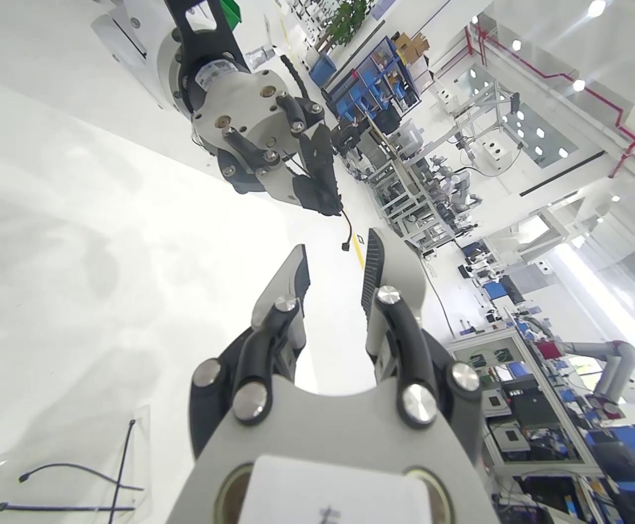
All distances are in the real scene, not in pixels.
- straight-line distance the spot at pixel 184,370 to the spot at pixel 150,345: 5.7 centimetres
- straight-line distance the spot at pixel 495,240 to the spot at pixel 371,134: 517.2 centimetres
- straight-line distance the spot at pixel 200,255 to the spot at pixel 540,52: 834.0 centimetres
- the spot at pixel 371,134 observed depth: 404.5 centimetres
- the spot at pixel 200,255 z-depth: 40.8 centimetres
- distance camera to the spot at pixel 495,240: 656.8 centimetres
